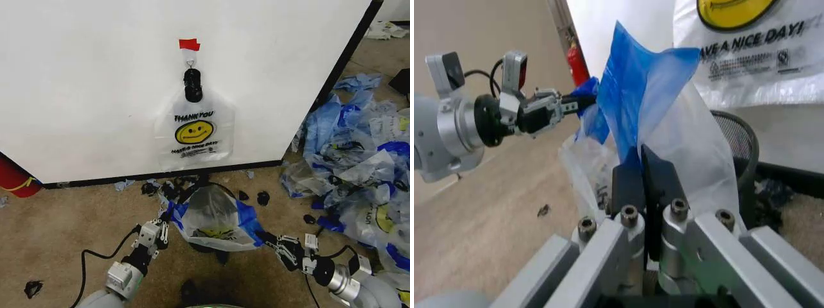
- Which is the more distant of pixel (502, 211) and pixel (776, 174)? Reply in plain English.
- Pixel (502, 211) is further away.
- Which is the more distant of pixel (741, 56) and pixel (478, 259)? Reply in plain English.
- Pixel (478, 259) is further away.
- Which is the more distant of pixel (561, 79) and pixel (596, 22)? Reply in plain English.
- Pixel (561, 79) is further away.
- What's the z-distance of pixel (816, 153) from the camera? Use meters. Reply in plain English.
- Estimated at 0.448 m.
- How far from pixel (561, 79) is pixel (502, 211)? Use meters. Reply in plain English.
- It comes to 1.452 m.
